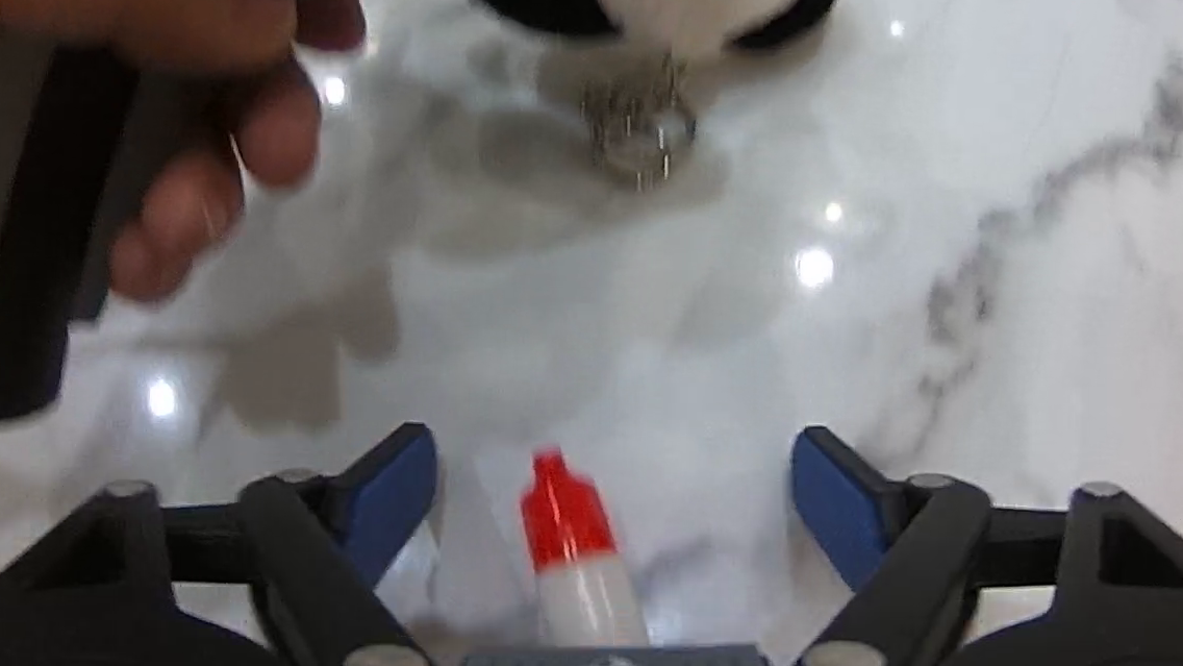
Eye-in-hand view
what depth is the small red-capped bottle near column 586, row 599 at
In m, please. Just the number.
0.14

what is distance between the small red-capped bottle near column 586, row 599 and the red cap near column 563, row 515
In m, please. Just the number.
0.02

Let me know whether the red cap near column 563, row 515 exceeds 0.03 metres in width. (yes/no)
no

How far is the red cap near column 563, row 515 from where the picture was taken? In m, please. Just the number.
0.15

